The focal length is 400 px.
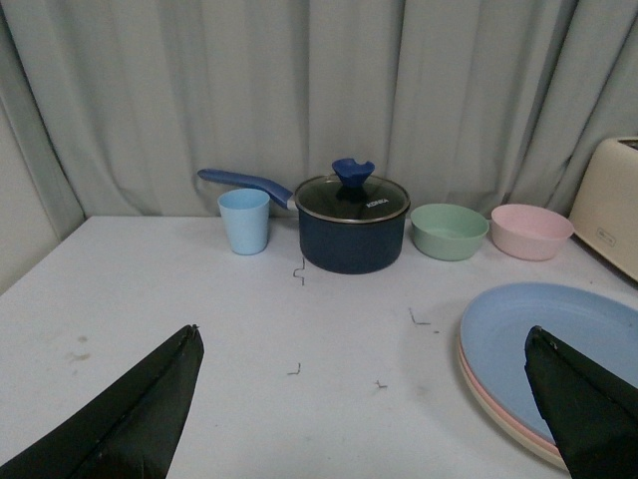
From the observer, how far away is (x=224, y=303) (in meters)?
0.518

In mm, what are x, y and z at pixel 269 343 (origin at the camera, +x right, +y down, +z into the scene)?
(-56, 112, 455)

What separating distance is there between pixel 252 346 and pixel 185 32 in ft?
1.413

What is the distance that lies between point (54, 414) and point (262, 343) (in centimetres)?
21.0

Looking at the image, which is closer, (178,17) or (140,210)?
(178,17)

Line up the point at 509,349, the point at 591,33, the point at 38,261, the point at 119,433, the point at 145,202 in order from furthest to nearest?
the point at 145,202, the point at 38,261, the point at 591,33, the point at 509,349, the point at 119,433

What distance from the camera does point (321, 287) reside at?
54.7cm

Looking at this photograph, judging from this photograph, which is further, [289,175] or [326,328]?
[289,175]

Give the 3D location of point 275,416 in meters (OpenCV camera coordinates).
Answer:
(-0.041, 0.161, 0.373)

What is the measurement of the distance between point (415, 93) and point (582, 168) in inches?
12.13

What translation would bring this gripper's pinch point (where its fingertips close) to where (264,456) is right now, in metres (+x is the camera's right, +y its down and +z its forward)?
(-0.056, 0.160, 0.238)

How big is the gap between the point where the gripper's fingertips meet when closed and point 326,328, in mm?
382

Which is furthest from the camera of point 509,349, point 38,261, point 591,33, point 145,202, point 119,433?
point 145,202

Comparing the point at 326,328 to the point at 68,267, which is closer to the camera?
the point at 326,328

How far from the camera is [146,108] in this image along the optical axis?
0.585 m

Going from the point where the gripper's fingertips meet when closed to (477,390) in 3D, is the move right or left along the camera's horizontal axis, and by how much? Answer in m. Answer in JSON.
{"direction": "right", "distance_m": 0.136}

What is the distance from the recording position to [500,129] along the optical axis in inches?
24.18

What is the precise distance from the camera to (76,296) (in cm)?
53.0

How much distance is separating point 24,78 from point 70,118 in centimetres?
7.2

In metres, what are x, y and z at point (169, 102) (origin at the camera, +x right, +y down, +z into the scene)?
(-0.219, -0.210, 0.581)

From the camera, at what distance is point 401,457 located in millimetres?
338

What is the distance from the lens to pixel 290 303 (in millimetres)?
517

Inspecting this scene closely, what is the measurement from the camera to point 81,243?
25.23 inches

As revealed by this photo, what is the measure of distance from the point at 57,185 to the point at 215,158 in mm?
260

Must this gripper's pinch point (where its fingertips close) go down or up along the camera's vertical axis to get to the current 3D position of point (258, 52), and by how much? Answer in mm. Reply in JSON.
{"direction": "up", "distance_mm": 288}

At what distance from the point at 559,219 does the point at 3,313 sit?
0.807 meters

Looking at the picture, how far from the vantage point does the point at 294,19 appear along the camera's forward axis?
53.1 cm
